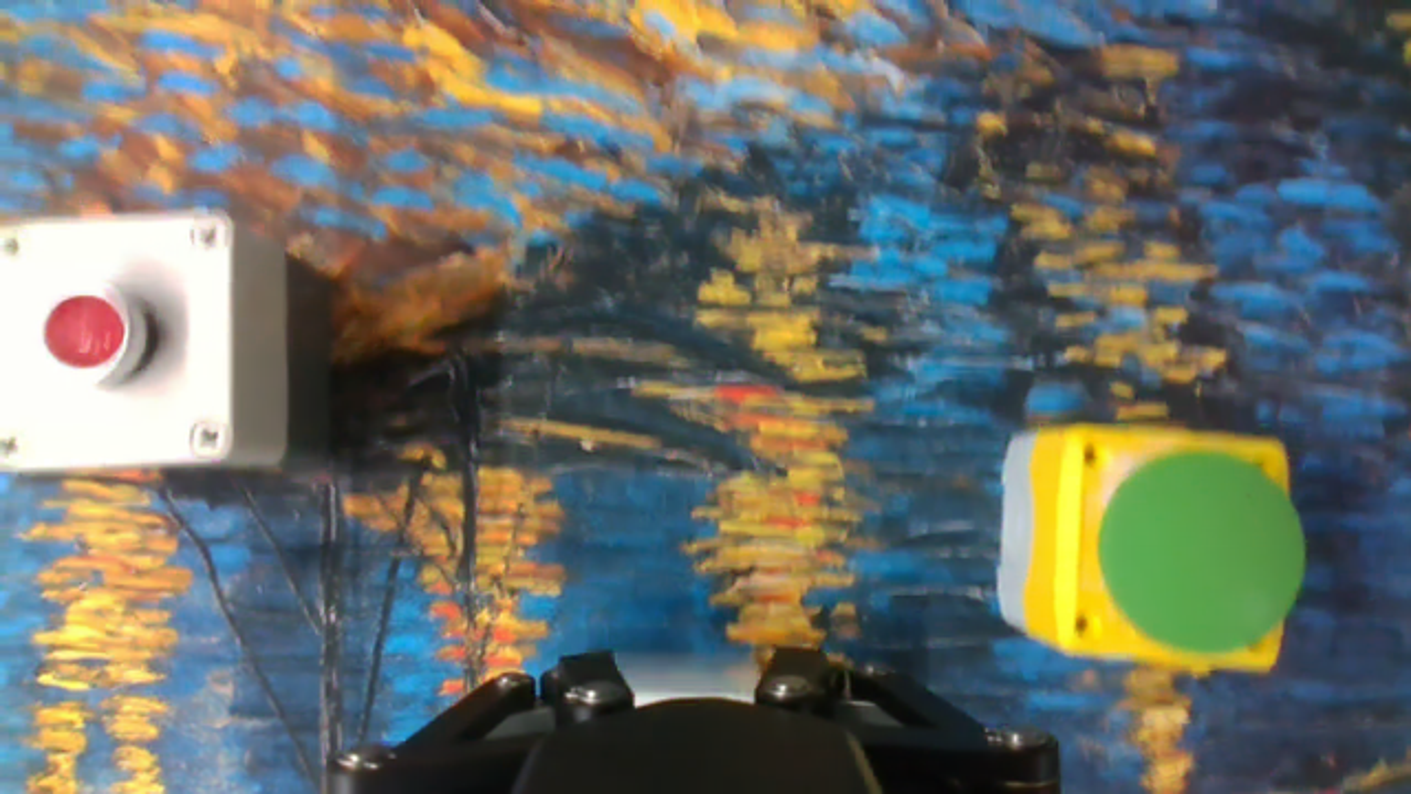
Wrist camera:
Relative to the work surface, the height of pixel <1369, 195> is 0.0 inches.
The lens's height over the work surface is 15.0 inches.
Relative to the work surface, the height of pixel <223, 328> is 3.2 inches.
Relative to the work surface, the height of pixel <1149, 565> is 3.2 inches.
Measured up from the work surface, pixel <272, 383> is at 2.1 inches.
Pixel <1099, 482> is 2.6 inches above the work surface.
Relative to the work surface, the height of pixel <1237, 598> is 3.2 inches.
